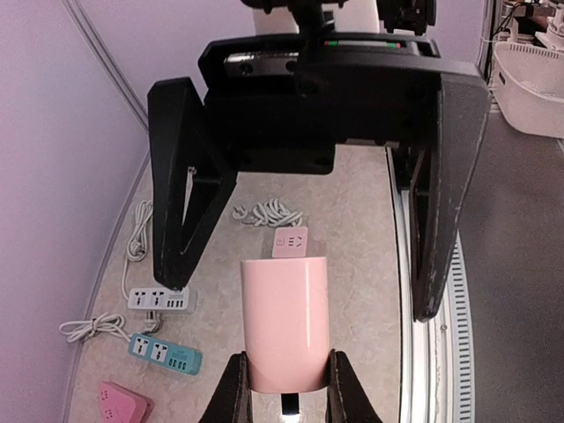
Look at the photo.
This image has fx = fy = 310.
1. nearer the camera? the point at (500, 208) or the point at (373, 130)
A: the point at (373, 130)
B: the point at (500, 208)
A
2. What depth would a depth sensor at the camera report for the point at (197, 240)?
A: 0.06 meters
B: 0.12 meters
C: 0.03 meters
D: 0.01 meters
B
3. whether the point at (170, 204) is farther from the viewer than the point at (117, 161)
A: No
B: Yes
A
